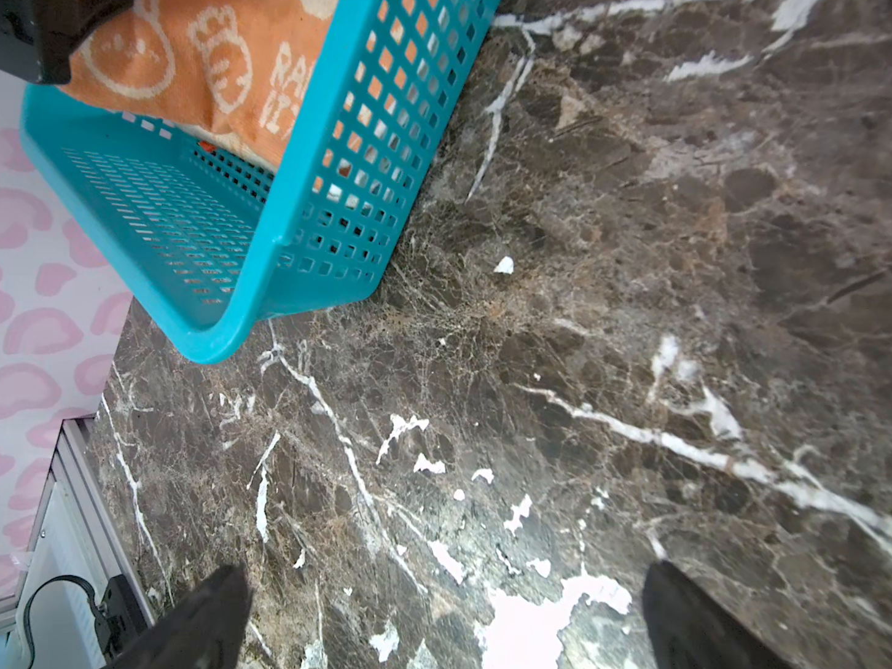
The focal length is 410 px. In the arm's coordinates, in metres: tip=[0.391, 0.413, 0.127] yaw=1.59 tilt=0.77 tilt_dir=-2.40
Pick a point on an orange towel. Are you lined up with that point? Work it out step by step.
Orange towel: pixel (206, 56)
Going straight down, the gripper lands at: (572, 486)
Error right in the picture ≈ -0.217 m
Error up in the picture ≈ 0.249 m
Picture right, in the arm's axes = (cos(yaw), sin(yaw)) = (cos(1.59), sin(1.59)) = (-0.019, 1.000)
Picture up, in the arm's axes = (-sin(yaw), cos(yaw)) = (-1.000, -0.019)
Move = error right × picture right + error up × picture up = -0.217 × (-0.019, 1.000) + 0.249 × (-1.000, -0.019) = (-0.245, -0.222) m
New position = tip + move = (0.391, 0.413) + (-0.245, -0.222) = (0.146, 0.191) m
Distance to move = √((-0.245)² + (-0.222)²) = 0.331 m
Lined up (within 0.02 m)? 0.331 ≥ 0.02, so no
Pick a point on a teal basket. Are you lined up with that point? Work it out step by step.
Teal basket: pixel (231, 244)
Going straight down, the gripper lands at: (572, 486)
Error right in the picture ≈ -0.198 m
Error up in the picture ≈ 0.129 m
Picture right, in the arm's axes = (cos(yaw), sin(yaw)) = (cos(1.59), sin(1.59)) = (-0.019, 1.000)
Picture up, in the arm's axes = (-sin(yaw), cos(yaw)) = (-1.000, -0.019)
Move = error right × picture right + error up × picture up = -0.198 × (-0.019, 1.000) + 0.129 × (-1.000, -0.019) = (-0.125, -0.200) m
New position = tip + move = (0.391, 0.413) + (-0.125, -0.200) = (0.266, 0.213) m
Distance to move = √((-0.125)² + (-0.200)²) = 0.236 m
Lined up (within 0.02 m)? 0.236 ≥ 0.02, so no
